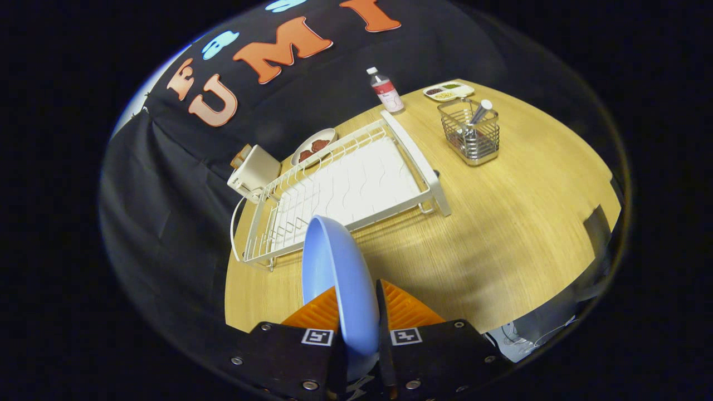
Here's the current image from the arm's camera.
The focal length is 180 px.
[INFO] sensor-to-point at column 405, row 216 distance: 27.8cm
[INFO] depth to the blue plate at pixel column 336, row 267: 10.3cm
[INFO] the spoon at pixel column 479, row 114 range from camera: 18.2cm
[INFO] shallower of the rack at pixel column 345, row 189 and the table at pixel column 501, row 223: the table
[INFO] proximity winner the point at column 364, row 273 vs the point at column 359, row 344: the point at column 359, row 344
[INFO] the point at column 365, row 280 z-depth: 10.3cm
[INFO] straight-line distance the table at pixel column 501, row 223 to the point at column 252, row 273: 56.0cm
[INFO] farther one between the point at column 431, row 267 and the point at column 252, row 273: the point at column 252, row 273
